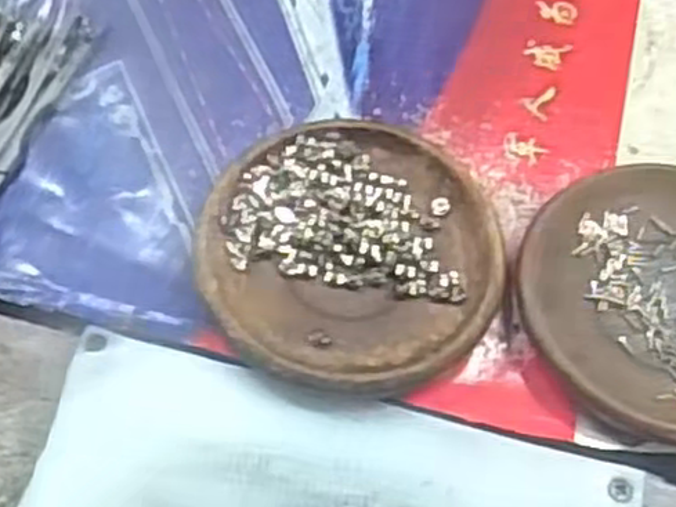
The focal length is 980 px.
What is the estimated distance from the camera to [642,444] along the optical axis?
330 mm

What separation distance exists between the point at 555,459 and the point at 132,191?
191mm

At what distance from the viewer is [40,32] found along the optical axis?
0.420 meters

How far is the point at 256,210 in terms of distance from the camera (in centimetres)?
36.8

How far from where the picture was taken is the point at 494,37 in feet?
1.437

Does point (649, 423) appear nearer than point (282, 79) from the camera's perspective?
Yes

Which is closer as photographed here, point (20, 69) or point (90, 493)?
point (90, 493)

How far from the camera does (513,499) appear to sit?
32.5 centimetres

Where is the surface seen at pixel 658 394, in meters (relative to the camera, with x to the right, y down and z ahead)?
(0.113, 0.050, 0.339)

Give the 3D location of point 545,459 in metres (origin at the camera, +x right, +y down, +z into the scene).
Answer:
(0.072, 0.071, 0.334)

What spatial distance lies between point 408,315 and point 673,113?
0.159 metres

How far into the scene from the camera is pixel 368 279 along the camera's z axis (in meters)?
0.363

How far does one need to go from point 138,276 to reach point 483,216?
5.18 inches

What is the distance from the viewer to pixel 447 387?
1.127 ft

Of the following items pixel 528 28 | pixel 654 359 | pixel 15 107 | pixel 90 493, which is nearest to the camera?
pixel 90 493

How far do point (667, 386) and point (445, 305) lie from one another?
84mm

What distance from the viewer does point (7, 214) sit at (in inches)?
14.96

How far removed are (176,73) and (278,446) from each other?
17.6 centimetres

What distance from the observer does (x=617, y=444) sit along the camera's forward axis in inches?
13.08

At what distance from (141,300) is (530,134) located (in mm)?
174

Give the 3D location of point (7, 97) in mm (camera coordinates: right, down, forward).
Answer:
(-134, -63, 402)

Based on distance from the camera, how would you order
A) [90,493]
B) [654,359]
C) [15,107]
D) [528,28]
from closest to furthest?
1. [90,493]
2. [654,359]
3. [15,107]
4. [528,28]

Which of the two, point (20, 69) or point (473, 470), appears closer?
point (473, 470)
